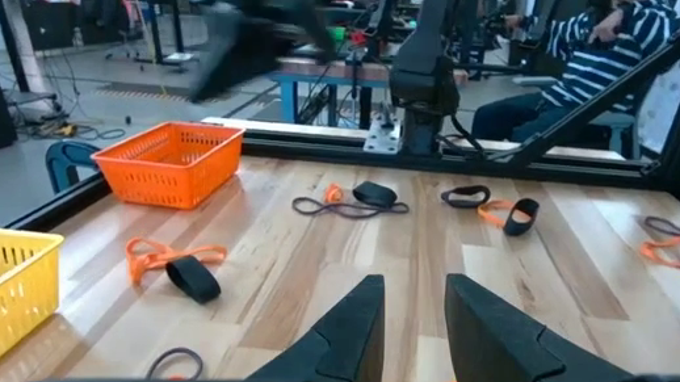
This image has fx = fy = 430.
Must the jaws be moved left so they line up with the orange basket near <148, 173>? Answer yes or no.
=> Yes.
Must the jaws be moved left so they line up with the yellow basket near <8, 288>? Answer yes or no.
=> Yes.
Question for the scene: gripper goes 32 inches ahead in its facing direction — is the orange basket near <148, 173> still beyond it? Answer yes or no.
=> No.
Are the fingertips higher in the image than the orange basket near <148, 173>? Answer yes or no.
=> No.
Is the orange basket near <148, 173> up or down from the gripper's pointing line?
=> Down.
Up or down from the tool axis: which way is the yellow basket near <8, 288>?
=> Down.
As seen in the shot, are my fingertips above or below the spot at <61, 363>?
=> Above.
